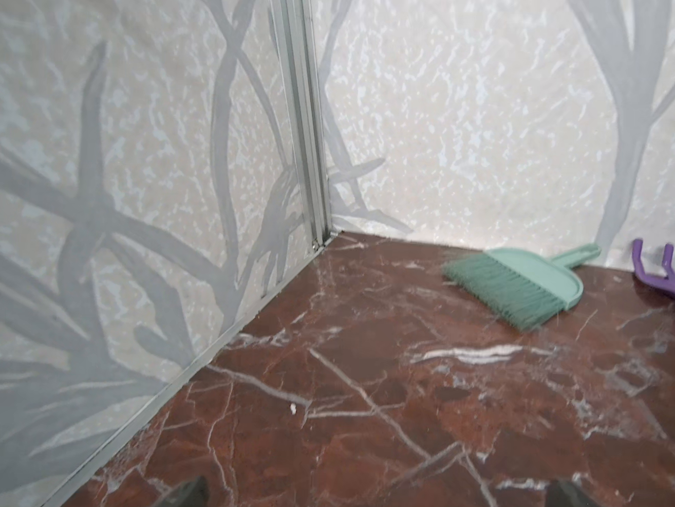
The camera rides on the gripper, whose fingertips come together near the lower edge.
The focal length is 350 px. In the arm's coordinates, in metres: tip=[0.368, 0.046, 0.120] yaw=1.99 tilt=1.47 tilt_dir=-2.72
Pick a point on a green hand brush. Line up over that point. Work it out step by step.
Green hand brush: at (524, 285)
Going straight down, the gripper lands: below the image
Gap right in the image ≈ 0.157 m
Gap up in the image ≈ 0.263 m
Image right, in the arm's axes = (cos(yaw), sin(yaw)) = (cos(1.99), sin(1.99)) = (-0.407, 0.913)
Image up, in the arm's axes = (-sin(yaw), cos(yaw)) = (-0.913, -0.407)
Move = gap right × image right + gap up × image up = 0.157 × (-0.407, 0.913) + 0.263 × (-0.913, -0.407) = (-0.304, 0.036) m
New position = tip + move = (0.368, 0.046) + (-0.304, 0.036) = (0.064, 0.082) m
Distance to move = √((-0.304)² + 0.036²) = 0.306 m
Lined up to begin with (within 0.02 m)? 0.306 ≥ 0.02, so no
